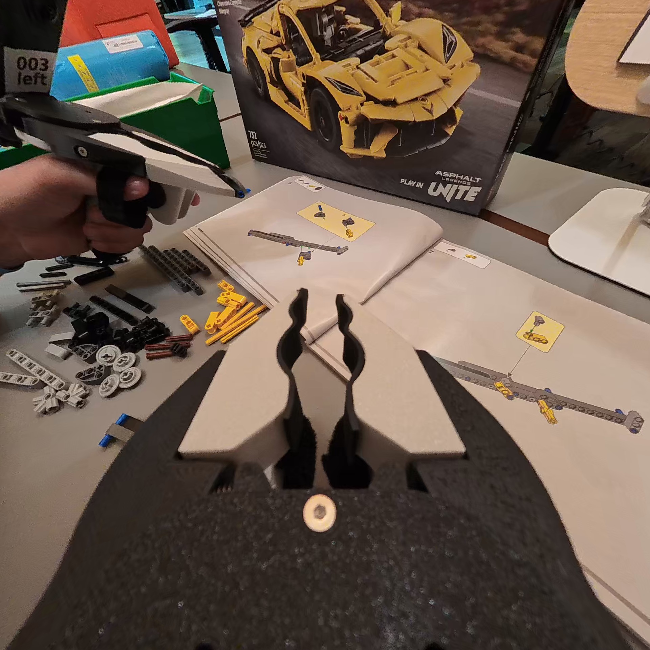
Please verify whether the lens is less than 110 inches from the surface at 193,24.
a) Yes b) No
a) Yes

Identify the one closer to the camera: the surface at 350,415 or the surface at 631,142.
a) the surface at 631,142 b) the surface at 350,415
b) the surface at 350,415

I need to know which is nearer the camera, the surface at 196,20 or the surface at 520,233.
a) the surface at 196,20 b) the surface at 520,233
b) the surface at 520,233

distance camera the surface at 447,164
a) 20.3 inches b) 60.6 inches c) 35.1 inches d) 11.8 inches
d) 11.8 inches

